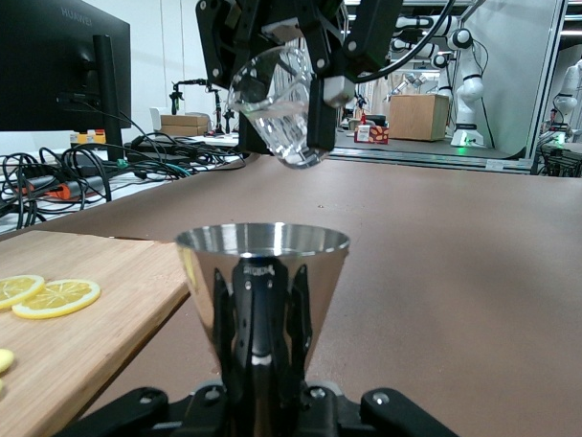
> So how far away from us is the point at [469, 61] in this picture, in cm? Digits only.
233.6
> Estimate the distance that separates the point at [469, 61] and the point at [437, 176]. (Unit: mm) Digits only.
1641
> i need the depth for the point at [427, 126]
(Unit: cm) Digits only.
270.7
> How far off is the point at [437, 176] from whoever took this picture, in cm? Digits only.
112.0
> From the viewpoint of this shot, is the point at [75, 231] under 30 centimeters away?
No
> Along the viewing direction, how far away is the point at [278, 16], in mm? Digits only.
286
